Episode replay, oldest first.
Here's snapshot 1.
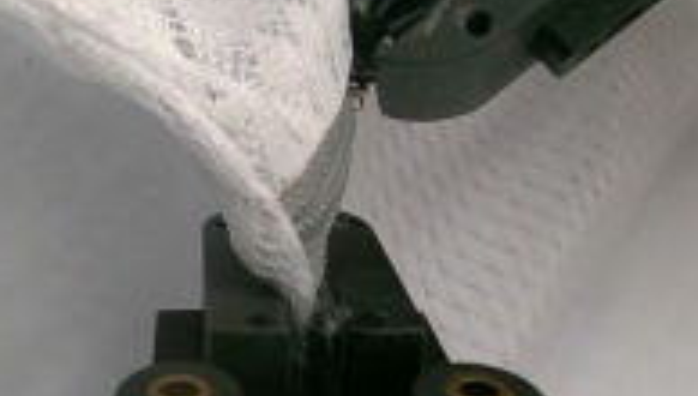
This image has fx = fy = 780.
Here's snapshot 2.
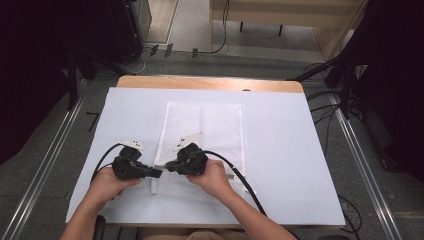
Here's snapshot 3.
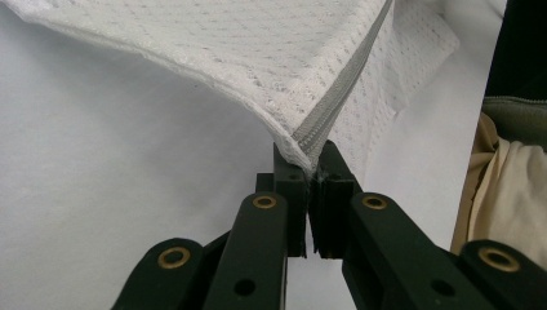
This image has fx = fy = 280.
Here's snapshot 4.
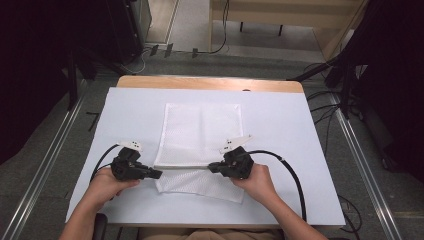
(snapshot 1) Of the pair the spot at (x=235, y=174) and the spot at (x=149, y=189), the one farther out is the spot at (x=149, y=189).
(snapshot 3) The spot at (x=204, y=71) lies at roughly 0.092 m from the camera.
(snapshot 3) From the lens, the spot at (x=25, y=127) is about 0.102 m away.
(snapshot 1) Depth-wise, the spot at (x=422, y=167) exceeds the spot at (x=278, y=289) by 0.093 m.
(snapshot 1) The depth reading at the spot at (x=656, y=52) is 0.244 m.
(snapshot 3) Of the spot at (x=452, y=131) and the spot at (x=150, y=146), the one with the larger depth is the spot at (x=452, y=131).
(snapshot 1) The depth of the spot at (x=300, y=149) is 0.094 m.
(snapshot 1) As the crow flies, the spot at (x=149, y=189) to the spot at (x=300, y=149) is 0.044 m.
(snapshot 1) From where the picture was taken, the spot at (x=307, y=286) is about 0.088 m away.
